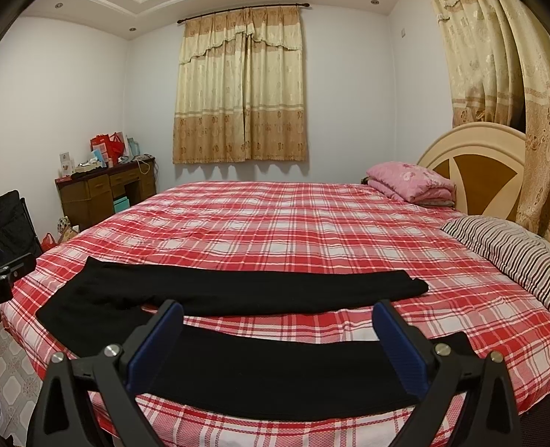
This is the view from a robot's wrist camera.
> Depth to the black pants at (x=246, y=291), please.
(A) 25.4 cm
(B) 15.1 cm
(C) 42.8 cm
C
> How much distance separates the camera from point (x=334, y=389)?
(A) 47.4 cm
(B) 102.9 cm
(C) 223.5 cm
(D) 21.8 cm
D
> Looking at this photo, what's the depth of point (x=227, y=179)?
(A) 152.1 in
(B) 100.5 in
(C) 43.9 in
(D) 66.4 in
B
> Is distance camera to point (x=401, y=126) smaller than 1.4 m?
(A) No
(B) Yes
A
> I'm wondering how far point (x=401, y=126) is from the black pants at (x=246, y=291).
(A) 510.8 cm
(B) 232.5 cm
B
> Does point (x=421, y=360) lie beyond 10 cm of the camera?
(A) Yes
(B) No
B
